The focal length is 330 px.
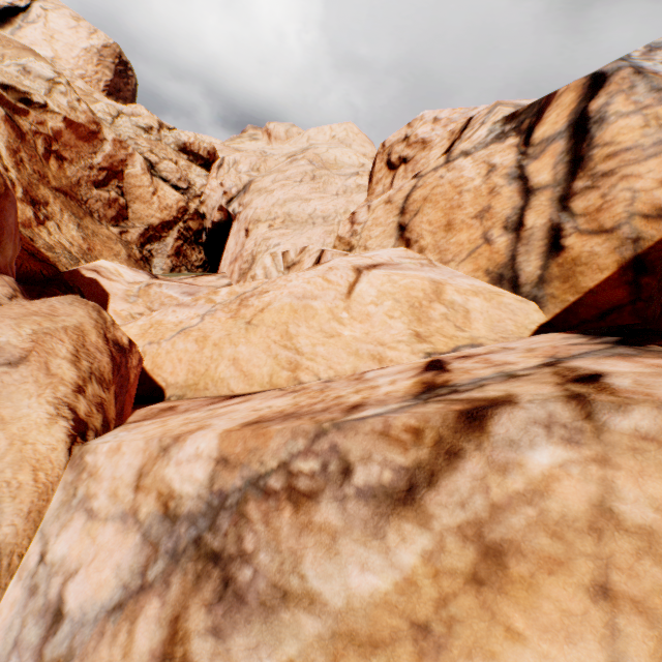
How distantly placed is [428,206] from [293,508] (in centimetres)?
1102

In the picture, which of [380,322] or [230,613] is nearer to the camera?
[230,613]

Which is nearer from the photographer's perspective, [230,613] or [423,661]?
[423,661]

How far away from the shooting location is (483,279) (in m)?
9.02

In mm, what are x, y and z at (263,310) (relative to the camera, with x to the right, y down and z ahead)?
(-1821, -542, 8898)

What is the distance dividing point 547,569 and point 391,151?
60.1ft

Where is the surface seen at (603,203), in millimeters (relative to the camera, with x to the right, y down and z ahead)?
(6034, -2828, 7328)

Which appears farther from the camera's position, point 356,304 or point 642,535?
point 356,304

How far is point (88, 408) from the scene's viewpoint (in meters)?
4.65

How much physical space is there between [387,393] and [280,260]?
1134 centimetres

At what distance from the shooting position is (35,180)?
15266mm

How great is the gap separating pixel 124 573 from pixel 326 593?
1775mm

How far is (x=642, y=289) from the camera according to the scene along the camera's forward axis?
20.9 feet

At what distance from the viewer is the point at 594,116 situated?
316 inches

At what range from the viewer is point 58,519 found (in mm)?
3432

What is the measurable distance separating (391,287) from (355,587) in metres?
7.25

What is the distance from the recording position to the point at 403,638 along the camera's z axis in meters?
2.08

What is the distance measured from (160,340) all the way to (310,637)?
27.0 ft

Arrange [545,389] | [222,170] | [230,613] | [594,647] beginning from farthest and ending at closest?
[222,170], [545,389], [230,613], [594,647]

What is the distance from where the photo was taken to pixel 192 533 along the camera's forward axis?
2.72 metres

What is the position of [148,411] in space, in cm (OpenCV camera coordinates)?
(-335, 147, 608)

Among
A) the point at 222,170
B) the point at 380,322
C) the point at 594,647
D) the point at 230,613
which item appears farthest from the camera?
the point at 222,170

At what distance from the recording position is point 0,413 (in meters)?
3.83
